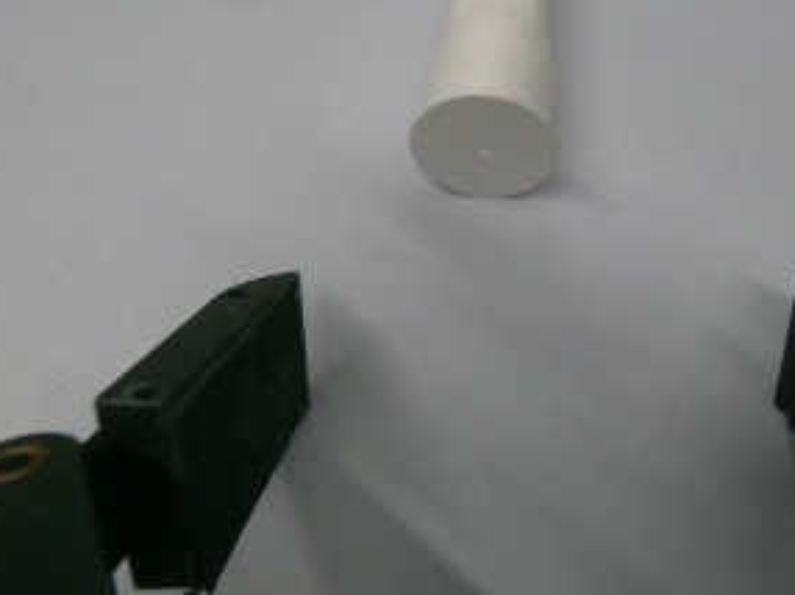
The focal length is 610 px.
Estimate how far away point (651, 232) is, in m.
0.117
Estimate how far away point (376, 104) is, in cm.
13.2
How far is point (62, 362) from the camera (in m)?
0.105
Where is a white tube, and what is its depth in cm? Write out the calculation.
Pixel: (482, 134)
Edge pixels: (435, 62), (548, 62)
Span in the image = 548 - 435 = 113 px
Real span: about 2.0 cm
Distance = focal length * real span / span in the image = 610 * 2.0 / 113 = 10.8 cm
